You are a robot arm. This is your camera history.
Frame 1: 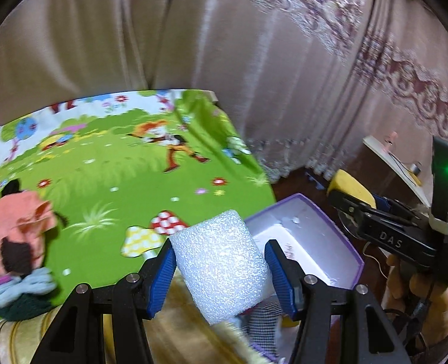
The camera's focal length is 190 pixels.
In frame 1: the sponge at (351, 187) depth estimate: 6.9 inches
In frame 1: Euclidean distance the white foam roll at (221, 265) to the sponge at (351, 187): 6.7 inches
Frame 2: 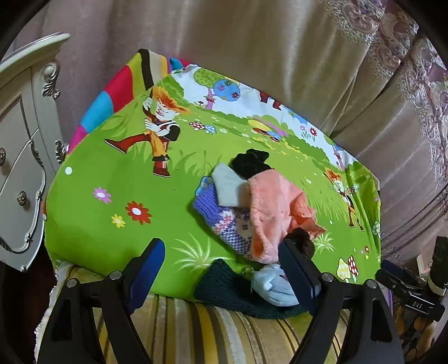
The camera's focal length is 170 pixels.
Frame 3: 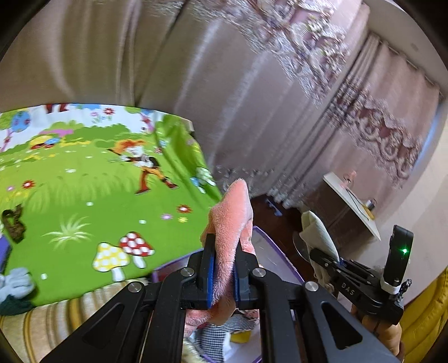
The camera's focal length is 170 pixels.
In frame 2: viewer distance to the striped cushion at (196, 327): 4.6 inches
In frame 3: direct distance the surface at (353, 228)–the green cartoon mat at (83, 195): 80.7 inches
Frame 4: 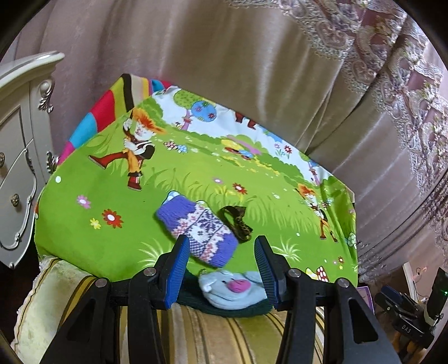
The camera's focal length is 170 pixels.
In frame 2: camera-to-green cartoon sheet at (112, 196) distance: 7.0 inches
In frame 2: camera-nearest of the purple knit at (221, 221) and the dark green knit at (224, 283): the dark green knit
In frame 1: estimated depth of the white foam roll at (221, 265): 3.7 inches
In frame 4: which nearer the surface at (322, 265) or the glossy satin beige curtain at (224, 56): the surface at (322, 265)
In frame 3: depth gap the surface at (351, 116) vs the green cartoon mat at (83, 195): 33.1 inches
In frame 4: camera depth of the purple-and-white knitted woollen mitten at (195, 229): 9.9 inches
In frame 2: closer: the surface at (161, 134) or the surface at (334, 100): the surface at (161, 134)
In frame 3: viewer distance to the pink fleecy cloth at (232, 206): 4.6 inches
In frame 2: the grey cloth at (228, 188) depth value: 9.2 inches
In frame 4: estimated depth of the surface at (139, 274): 2.8 inches
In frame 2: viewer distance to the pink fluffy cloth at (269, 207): 7.8 inches
